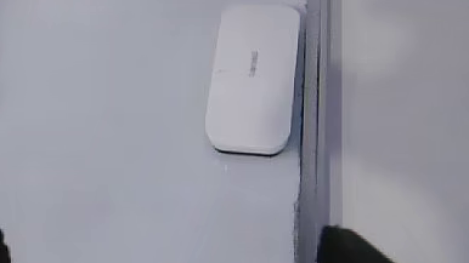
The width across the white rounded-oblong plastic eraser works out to 6.0 cm.
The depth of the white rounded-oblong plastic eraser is 44.7 cm.
